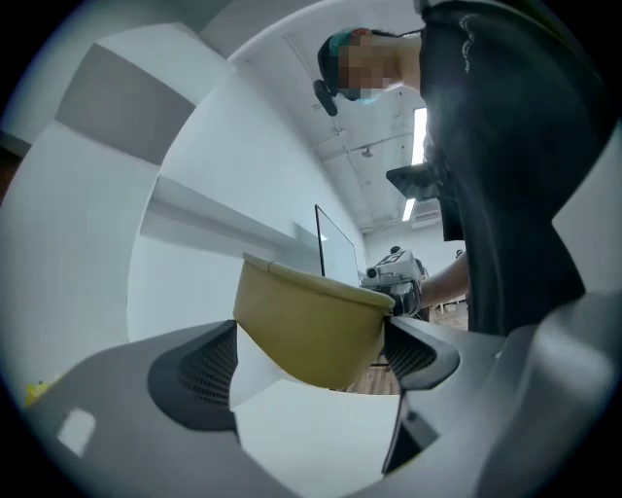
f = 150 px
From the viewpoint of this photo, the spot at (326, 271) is 86.7 cm away.
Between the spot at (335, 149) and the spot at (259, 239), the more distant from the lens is the spot at (335, 149).
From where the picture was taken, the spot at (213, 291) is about 54.3 cm away.
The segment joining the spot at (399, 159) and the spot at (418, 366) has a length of 284.7 cm.
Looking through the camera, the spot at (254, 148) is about 67.8 cm away.
